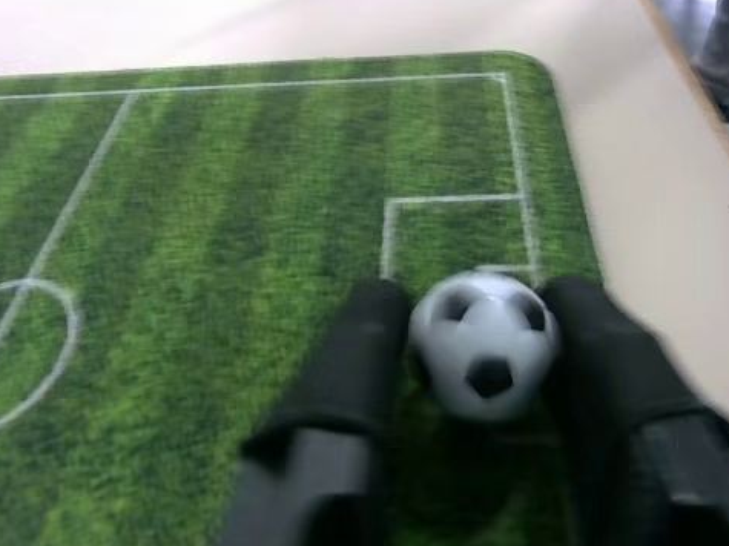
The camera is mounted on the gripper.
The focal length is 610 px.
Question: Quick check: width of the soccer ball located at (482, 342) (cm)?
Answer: 2.2 centimetres.

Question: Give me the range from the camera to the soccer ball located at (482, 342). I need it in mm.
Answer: 83 millimetres.

